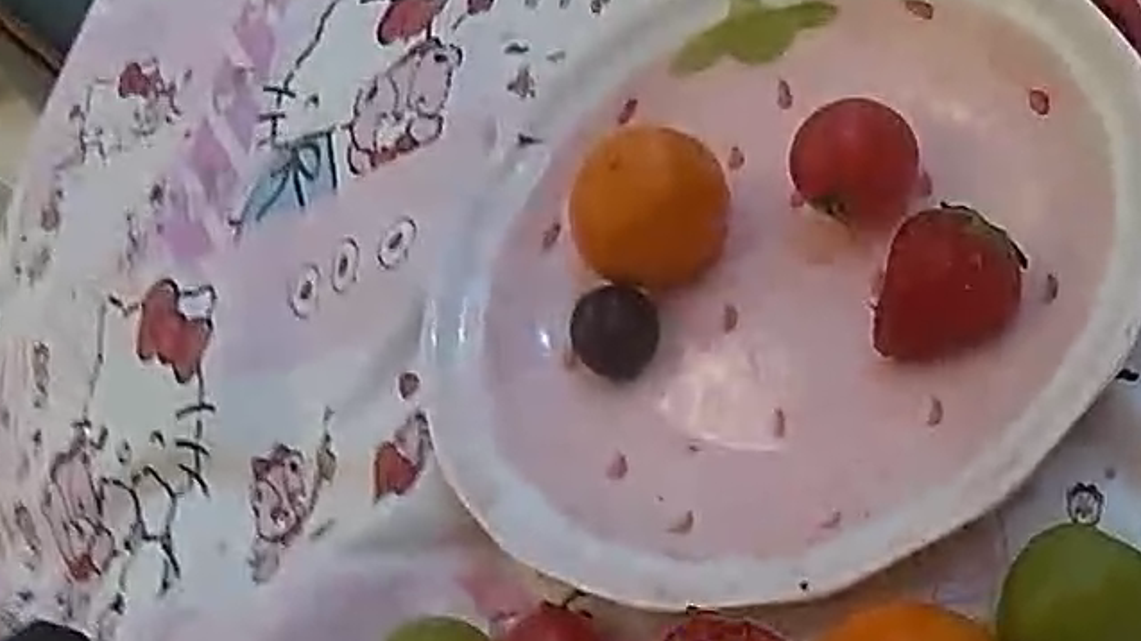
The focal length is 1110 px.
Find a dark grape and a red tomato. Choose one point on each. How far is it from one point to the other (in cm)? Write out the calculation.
Dark grape: pixel (617, 328), depth ≈ 28.7 cm
Red tomato: pixel (855, 158), depth ≈ 25.9 cm
Offset in the image plane ≈ 7.1 cm
Depth offset = 28.7 - 25.9 = 2.8 cm
Distance = √(offset in the image plane² + depth offset²) = √(7.1² + 2.8²) = 7.6 cm
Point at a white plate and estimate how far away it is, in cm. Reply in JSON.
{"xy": [756, 450], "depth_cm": 26.7}
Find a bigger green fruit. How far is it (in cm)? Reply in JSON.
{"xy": [1082, 615], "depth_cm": 18.6}
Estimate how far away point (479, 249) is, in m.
0.310
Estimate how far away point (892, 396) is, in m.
0.256
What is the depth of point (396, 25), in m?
0.403
